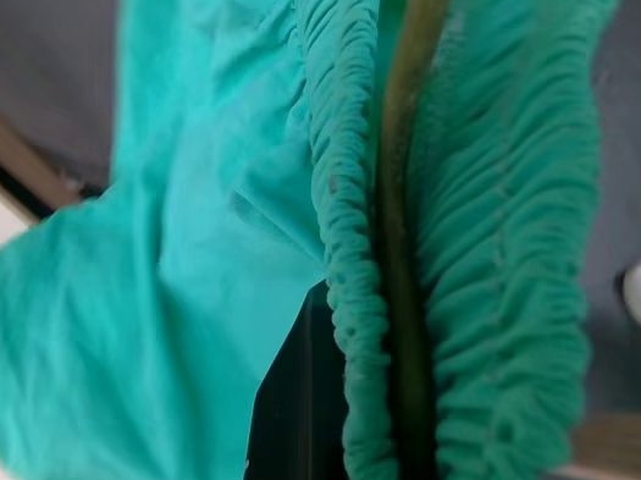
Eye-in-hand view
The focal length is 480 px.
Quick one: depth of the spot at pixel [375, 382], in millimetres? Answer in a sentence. The spot at pixel [375, 382] has a depth from the camera of 63 millimetres.
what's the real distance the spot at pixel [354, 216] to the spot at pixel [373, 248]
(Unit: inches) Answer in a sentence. The spot at pixel [373, 248] lies at a distance from the spot at pixel [354, 216] of about 0.2 inches.
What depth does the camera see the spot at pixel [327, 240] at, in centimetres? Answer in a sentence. The spot at pixel [327, 240] appears at a camera distance of 6.6 centimetres.
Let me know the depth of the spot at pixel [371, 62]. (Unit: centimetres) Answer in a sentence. The camera sees the spot at pixel [371, 62] at a depth of 6.8 centimetres.
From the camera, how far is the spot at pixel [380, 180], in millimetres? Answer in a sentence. From where the picture was taken, the spot at pixel [380, 180] is about 67 millimetres away.
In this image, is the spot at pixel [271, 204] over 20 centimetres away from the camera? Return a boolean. False
